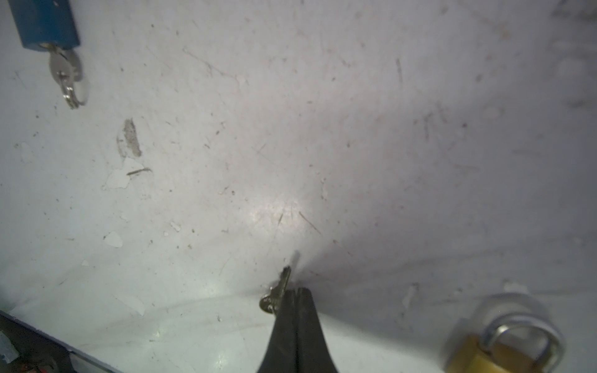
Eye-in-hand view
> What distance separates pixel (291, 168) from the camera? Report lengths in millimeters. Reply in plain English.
Along the camera's viewing axis, pixel (291, 168) is 85 mm out.
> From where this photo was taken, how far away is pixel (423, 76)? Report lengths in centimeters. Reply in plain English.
Pixel (423, 76) has a depth from the camera of 6.5 cm.
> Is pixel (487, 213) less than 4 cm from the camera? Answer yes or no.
no
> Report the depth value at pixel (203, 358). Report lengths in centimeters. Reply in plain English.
The estimated depth of pixel (203, 358) from the camera is 13.7 cm.
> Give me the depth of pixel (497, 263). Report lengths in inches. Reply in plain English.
Pixel (497, 263) sits 2.8 in from the camera.
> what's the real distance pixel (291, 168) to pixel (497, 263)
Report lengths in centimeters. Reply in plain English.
Measured in 3D, the distance from pixel (291, 168) to pixel (497, 263) is 7.8 cm.
